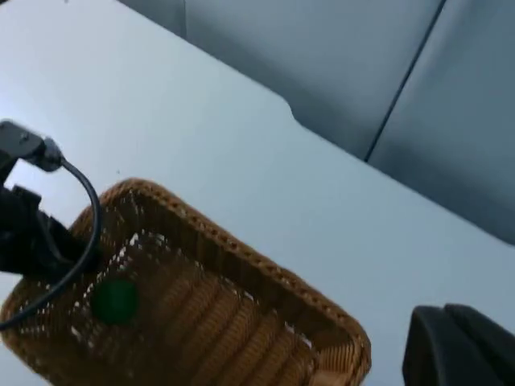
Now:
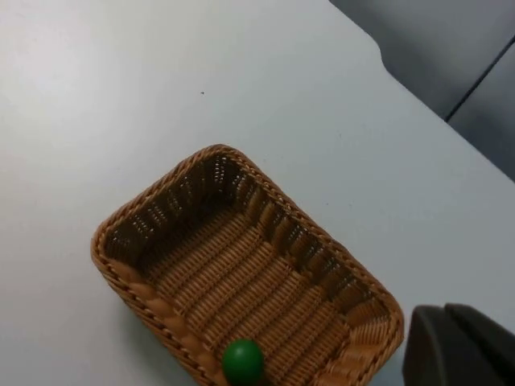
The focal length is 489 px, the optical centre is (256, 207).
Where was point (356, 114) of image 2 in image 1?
[275, 164]
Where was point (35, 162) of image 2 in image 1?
out of view
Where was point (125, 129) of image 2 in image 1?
hidden
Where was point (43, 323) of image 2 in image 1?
out of view
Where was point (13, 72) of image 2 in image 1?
out of view
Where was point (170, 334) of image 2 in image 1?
out of view
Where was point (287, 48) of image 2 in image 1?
[200, 112]
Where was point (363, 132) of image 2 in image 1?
[284, 181]
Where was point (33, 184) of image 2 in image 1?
out of view
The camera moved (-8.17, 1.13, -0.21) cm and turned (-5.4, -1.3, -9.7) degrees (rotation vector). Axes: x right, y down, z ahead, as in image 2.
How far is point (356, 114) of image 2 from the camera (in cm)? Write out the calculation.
In image 1: (275, 164)
Lens distortion: small
With the camera's turn undone = (275, 164) rotated by (5.4, 1.3, 9.7) degrees = (297, 122)
Parallax in x = 297 - 356 = -59 px
Pixels from centre = 297 - 256 = 41 px
Depth = (focal length * move right - pixels from centre * move ahead) / parallax = (489 * (-8.17) - 41 * (-0.21)) / (-59) = (-3995.13 - (-8.61)) / (-59) = -3986.52 / (-59) = 67.6 cm
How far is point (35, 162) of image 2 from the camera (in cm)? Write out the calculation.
In image 1: out of view, so can't triangulate
Depth by eye ~ 58.5 cm
